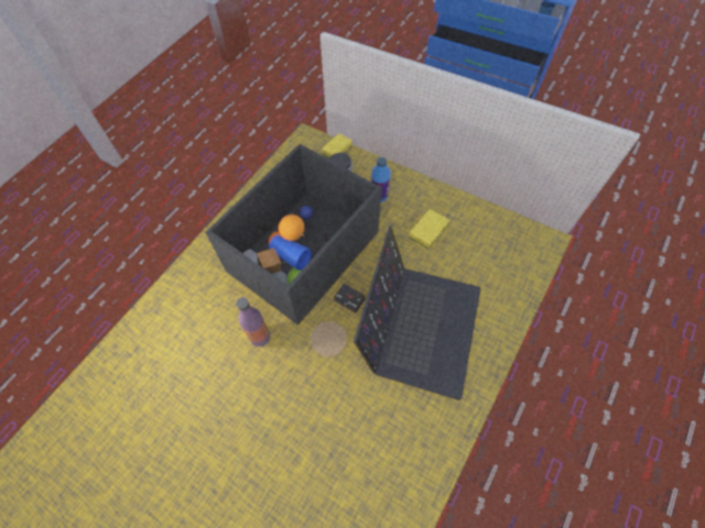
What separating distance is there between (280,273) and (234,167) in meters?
1.679

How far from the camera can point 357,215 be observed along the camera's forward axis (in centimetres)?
118.5

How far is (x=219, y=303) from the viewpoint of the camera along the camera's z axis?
129.7 cm

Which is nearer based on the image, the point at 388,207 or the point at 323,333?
the point at 323,333

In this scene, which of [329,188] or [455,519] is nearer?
[329,188]

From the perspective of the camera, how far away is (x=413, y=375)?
117.8cm

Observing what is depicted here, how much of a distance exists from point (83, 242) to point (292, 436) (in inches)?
80.50

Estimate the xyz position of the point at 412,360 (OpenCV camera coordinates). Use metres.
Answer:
(0.158, 0.257, 1.197)

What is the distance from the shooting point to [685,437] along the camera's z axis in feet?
6.409

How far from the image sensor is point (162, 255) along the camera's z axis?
2.411 m

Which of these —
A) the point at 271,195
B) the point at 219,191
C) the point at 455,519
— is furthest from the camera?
the point at 219,191

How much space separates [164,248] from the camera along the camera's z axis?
243.7 cm

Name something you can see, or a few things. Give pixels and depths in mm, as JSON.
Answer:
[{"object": "sponge", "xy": [337, 145], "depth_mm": 1574}, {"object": "bottle", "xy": [252, 322], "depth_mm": 1099}, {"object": "laptop", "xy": [416, 326], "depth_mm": 1248}, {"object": "cube", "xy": [269, 261], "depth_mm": 1186}]

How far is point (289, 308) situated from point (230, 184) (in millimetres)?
1709

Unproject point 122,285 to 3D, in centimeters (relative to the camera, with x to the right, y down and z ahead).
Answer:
(-125.9, 11.7, 231.7)

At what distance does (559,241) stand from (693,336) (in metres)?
1.280

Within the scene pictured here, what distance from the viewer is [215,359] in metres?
1.210

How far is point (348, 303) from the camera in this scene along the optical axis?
1260mm
